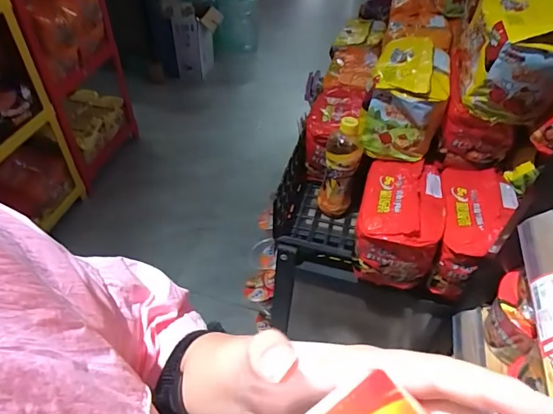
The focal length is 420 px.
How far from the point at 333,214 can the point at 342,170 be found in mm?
112

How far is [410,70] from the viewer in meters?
0.72

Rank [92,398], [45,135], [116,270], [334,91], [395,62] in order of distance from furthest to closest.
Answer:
[45,135] > [334,91] > [395,62] > [116,270] > [92,398]

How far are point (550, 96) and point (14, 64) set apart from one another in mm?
1573

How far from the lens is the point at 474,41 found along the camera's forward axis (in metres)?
0.67

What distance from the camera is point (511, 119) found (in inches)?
25.36

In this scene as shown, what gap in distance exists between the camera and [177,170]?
81.63 inches

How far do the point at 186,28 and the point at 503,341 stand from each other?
7.517 ft

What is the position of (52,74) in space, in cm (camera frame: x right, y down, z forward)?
(-84.6, -50.4, 157.9)

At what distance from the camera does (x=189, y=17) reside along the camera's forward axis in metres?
2.36

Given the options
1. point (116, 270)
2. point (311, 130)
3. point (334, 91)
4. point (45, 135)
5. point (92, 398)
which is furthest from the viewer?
point (45, 135)

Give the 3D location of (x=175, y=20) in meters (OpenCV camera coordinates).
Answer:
(-0.561, -1.044, 2.312)

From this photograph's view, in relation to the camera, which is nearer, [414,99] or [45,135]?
[414,99]

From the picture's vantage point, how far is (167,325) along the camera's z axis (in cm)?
34.3

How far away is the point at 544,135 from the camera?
2.106 ft

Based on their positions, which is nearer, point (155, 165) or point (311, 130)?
point (311, 130)

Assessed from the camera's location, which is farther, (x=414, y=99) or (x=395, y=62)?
(x=395, y=62)

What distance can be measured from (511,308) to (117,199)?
1730 millimetres

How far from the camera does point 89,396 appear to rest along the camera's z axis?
0.21m

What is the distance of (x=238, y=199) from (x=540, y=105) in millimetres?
1523

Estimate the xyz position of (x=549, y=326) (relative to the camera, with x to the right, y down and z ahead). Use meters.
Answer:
(0.284, 0.124, 0.431)

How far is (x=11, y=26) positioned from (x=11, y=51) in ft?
0.28

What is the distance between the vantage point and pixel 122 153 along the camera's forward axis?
199.0cm
